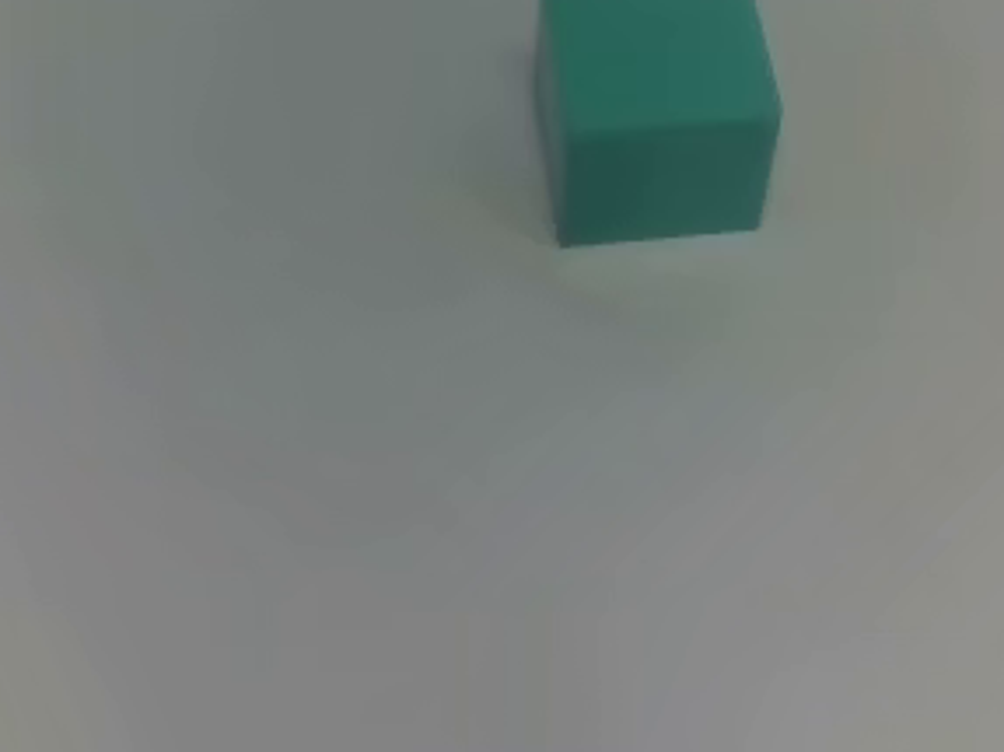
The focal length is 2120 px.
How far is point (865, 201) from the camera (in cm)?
42.9
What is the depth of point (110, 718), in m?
0.370
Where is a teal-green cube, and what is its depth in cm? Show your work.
Position in the image: (659, 89)
Opposite edges: (541, 107), (774, 87)
Size in pixels = √((774 - 541)² + (107 - 87)²) = 234 px
True size ≈ 4.4 cm
Depth = focal length × true size / size in pixels = 2120 × 4.4 / 234 = 39.9 cm
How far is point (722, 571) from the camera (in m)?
0.384
